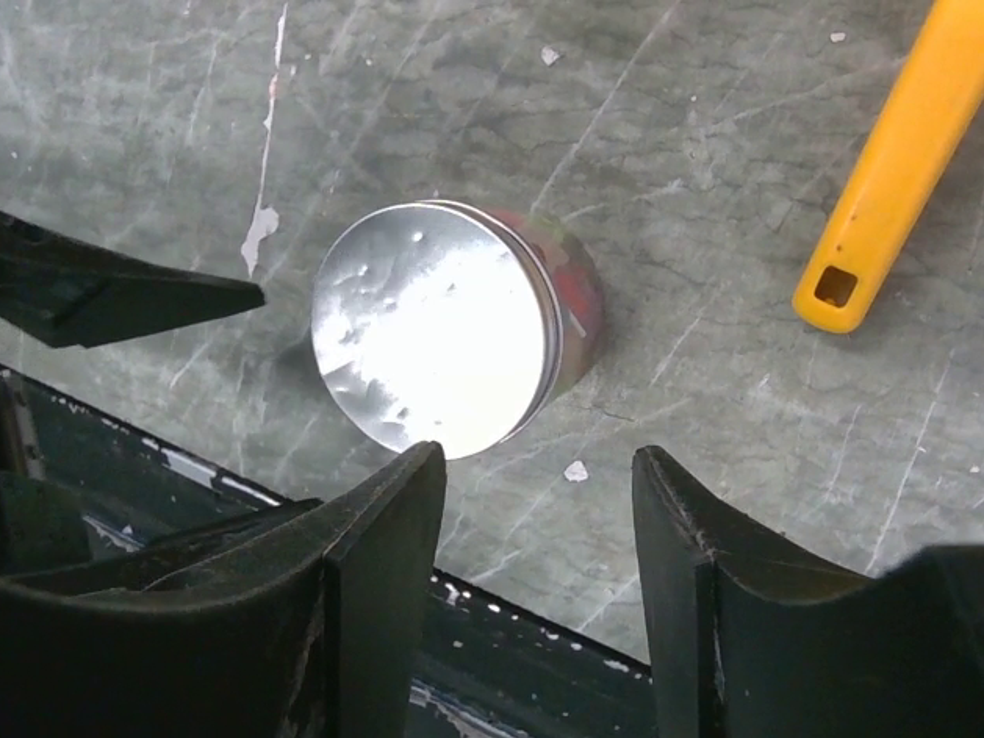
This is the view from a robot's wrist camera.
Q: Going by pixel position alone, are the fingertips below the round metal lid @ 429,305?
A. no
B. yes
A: B. yes
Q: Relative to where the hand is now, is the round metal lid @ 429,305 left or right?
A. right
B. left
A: B. left
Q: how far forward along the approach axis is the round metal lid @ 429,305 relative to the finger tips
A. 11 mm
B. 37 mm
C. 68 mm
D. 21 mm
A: C. 68 mm
